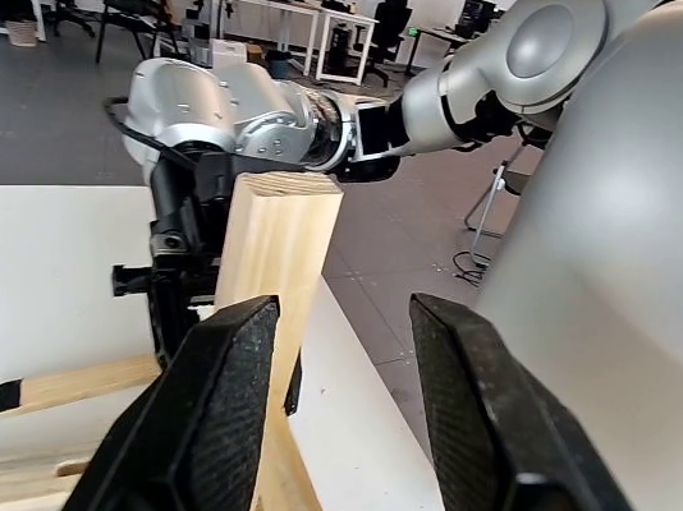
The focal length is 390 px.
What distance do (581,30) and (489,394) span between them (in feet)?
0.936

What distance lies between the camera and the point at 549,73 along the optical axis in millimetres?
273

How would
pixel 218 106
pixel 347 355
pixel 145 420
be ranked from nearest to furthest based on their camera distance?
pixel 145 420
pixel 218 106
pixel 347 355

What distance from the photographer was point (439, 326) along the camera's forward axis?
0.075 meters

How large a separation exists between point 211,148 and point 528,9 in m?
0.239

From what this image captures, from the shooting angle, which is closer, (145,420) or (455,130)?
(145,420)

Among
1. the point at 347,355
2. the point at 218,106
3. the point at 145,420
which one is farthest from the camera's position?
the point at 347,355

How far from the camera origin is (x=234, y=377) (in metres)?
0.066

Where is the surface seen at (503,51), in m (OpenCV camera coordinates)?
(0.118, -0.148, 0.296)

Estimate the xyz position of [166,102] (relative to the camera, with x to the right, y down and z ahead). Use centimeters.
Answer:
(-11.1, -9.7, 25.1)

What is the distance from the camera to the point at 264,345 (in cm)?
8.4

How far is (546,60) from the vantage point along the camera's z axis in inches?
10.73

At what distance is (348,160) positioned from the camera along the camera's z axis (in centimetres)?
37.3

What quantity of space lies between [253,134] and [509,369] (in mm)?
264

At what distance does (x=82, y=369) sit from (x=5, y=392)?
0.162ft

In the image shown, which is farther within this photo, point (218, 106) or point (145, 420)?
point (218, 106)

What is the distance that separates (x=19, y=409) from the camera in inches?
10.46

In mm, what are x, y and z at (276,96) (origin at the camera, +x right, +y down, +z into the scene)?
(-49, -120, 301)

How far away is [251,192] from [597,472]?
0.125 m

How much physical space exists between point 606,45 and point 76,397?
1.421 feet

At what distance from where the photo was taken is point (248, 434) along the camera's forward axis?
7.2 cm

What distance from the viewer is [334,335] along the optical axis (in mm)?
422
